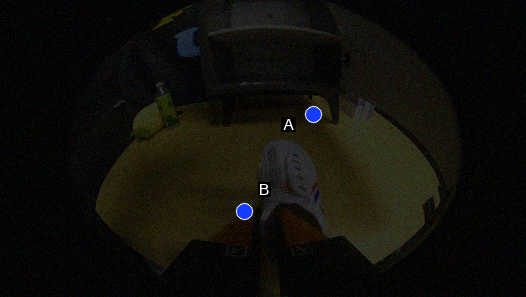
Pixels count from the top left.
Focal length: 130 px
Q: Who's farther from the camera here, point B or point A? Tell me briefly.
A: Farther: point A
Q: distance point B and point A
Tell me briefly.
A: Close to 37.9 cm.
